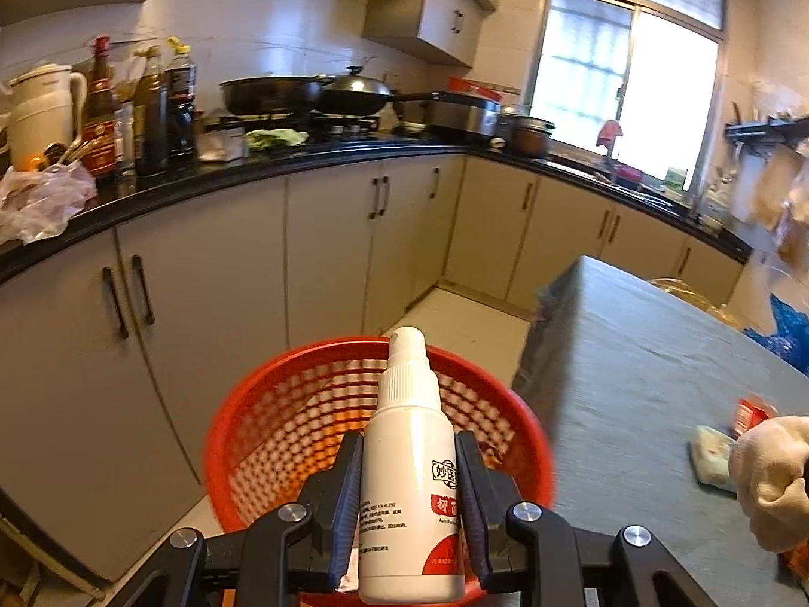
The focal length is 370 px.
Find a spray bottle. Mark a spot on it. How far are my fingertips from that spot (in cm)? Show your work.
Where the fingertips would meet: at (409, 441), depth ≈ 13.1 cm
Spray bottle: at (408, 487), depth ≈ 9.5 cm
Forward = object depth - fingertip depth = 9.5 - 13.1 = -3.6 cm
Right of the fingertips ≈ 0.0 cm
Down from the fingertips ≈ 0.4 cm
Total distance = √(forward² + right² + down²) = √((-3.6)² + 0.0² + 0.4²) = 3.6 cm
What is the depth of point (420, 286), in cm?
171.7
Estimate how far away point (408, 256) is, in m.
1.43
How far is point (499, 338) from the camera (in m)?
1.66
